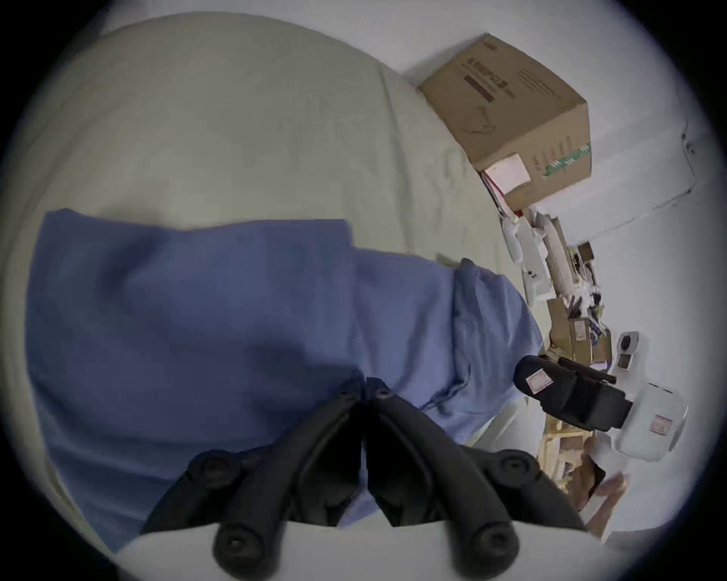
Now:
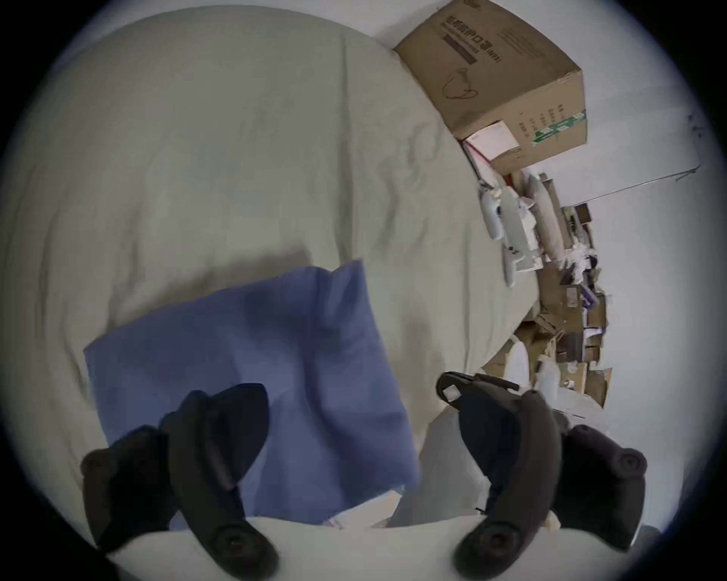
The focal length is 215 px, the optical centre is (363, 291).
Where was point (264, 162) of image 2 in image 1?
[330, 131]
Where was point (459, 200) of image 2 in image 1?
[486, 219]
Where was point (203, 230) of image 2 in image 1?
[267, 160]
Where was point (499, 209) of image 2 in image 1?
[516, 235]
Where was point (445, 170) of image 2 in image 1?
[472, 191]
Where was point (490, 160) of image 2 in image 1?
[504, 194]
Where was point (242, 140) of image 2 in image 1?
[309, 110]
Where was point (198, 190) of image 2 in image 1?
[266, 130]
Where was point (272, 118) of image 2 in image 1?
[334, 104]
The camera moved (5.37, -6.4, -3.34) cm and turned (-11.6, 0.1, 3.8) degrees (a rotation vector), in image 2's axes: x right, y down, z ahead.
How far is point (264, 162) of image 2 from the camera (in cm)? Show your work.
In image 1: (330, 131)
Lens distortion: too large to triangulate
Depth by eye ≈ 17.6 cm
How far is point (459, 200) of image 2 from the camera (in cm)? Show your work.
In image 1: (486, 219)
Lens distortion: too large to triangulate
Depth by eye ≈ 40.0 cm
